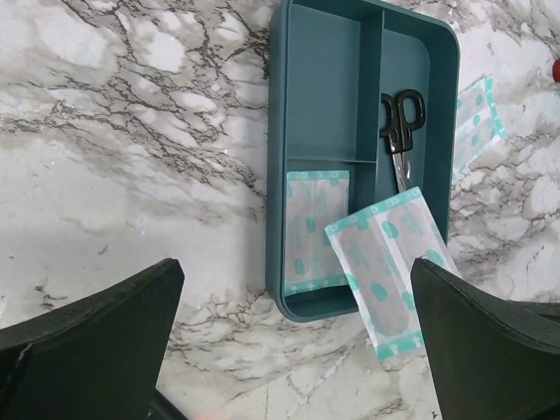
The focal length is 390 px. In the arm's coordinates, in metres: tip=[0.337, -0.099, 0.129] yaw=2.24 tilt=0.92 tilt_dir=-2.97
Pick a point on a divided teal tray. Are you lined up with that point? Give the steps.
Divided teal tray: pixel (347, 47)
Where the gripper would land if lowered vertically: (207, 233)
Gap right in the image ≈ 0.104 m
Gap up in the image ≈ 0.130 m
Image right, in the arm's axes = (cos(yaw), sin(yaw)) = (cos(2.24), sin(2.24)) = (-0.620, 0.784)
Image up, in the arm's axes = (-sin(yaw), cos(yaw)) = (-0.784, -0.620)
Move = gap right × image right + gap up × image up = 0.104 × (-0.620, 0.784) + 0.130 × (-0.784, -0.620) = (-0.166, 0.001) m
Target = tip + move = (0.337, -0.099) + (-0.166, 0.001) = (0.171, -0.098) m
Length of the move = √((-0.166)² + 0.001²) = 0.166 m
Lined up (within 0.02 m)? 0.166 ≥ 0.02, so no
